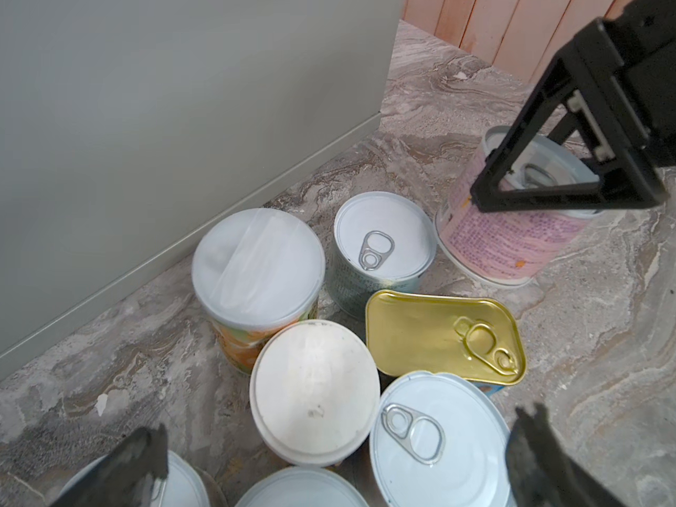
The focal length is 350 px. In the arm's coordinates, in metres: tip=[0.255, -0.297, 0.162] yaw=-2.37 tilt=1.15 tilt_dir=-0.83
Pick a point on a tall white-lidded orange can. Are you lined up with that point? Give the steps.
Tall white-lidded orange can: at (256, 264)
Spot straight below the gripper: (316, 489)
Offset right in the image ≈ -0.036 m
Offset up in the image ≈ 0.098 m
Image right, in the arm's axes = (cos(yaw), sin(yaw)) = (cos(-2.37), sin(-2.37)) = (-0.717, -0.697)
Image up, in the arm's axes = (-sin(yaw), cos(yaw)) = (0.697, -0.717)
Move = offset right × image right + offset up × image up = -0.036 × (-0.717, -0.697) + 0.098 × (0.697, -0.717) = (0.094, -0.045) m
Target = tip + move = (0.255, -0.297) + (0.094, -0.045) = (0.349, -0.342) m
Distance to move = √(0.094² + (-0.045)²) = 0.104 m
Lined up (within 0.02 m)? 0.104 ≥ 0.02, so no
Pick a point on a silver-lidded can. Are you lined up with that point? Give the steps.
Silver-lidded can: at (185, 501)
Spot straight below the gripper: (316, 489)
Offset right in the image ≈ -0.058 m
Offset up in the image ≈ -0.004 m
Image right, in the arm's axes = (cos(yaw), sin(yaw)) = (cos(-2.37), sin(-2.37)) = (-0.717, -0.697)
Image up, in the arm's axes = (-sin(yaw), cos(yaw)) = (0.697, -0.717)
Move = offset right × image right + offset up × image up = -0.058 × (-0.717, -0.697) + (-0.004) × (0.697, -0.717) = (0.039, 0.043) m
Target = tip + move = (0.255, -0.297) + (0.039, 0.043) = (0.294, -0.254) m
Distance to move = √(0.039² + 0.043²) = 0.058 m
Lined up (within 0.02 m)? 0.058 ≥ 0.02, so no
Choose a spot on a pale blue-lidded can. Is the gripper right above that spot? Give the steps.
Pale blue-lidded can: at (436, 450)
Spot straight below the gripper: (316, 489)
Offset right in the image ≈ 0.061 m
Offset up in the image ≈ 0.016 m
Image right, in the arm's axes = (cos(yaw), sin(yaw)) = (cos(-2.37), sin(-2.37)) = (-0.717, -0.697)
Image up, in the arm's axes = (-sin(yaw), cos(yaw)) = (0.697, -0.717)
Move = offset right × image right + offset up × image up = 0.061 × (-0.717, -0.697) + 0.016 × (0.697, -0.717) = (-0.033, -0.054) m
Target = tip + move = (0.255, -0.297) + (-0.033, -0.054) = (0.222, -0.351) m
Distance to move = √((-0.033)² + (-0.054)²) = 0.063 m
Lined up (within 0.02 m)? 0.063 ≥ 0.02, so no
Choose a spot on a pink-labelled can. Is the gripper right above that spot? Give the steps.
Pink-labelled can: at (513, 243)
Spot straight below the gripper: (316, 489)
Offset right in the image ≈ 0.109 m
Offset up in the image ≈ 0.103 m
Image right, in the arm's axes = (cos(yaw), sin(yaw)) = (cos(-2.37), sin(-2.37)) = (-0.717, -0.697)
Image up, in the arm's axes = (-sin(yaw), cos(yaw)) = (0.697, -0.717)
Move = offset right × image right + offset up × image up = 0.109 × (-0.717, -0.697) + 0.103 × (0.697, -0.717) = (-0.006, -0.150) m
Target = tip + move = (0.255, -0.297) + (-0.006, -0.150) = (0.249, -0.447) m
Distance to move = √((-0.006)² + (-0.150)²) = 0.150 m
Lined up (within 0.02 m)? 0.150 ≥ 0.02, so no
